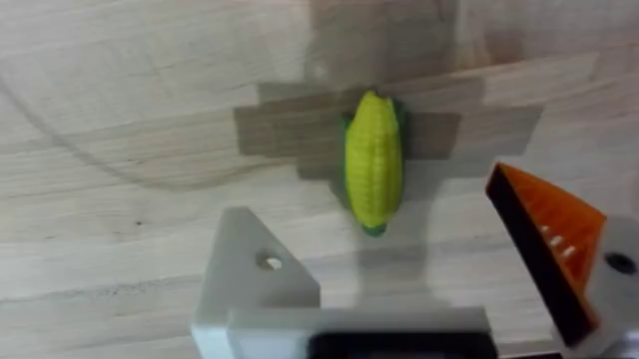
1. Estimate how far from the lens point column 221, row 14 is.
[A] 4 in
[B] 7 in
B
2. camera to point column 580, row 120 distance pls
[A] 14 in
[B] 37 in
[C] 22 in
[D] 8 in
D
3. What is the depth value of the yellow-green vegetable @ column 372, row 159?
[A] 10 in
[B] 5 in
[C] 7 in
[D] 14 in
C
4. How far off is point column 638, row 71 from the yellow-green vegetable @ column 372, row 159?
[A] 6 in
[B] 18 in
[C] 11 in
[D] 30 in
A
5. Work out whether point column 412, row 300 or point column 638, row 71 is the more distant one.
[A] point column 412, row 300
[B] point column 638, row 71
A
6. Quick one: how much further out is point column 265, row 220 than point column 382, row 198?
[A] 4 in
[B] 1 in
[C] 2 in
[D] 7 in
C
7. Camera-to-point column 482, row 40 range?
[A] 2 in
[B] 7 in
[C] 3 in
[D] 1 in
B
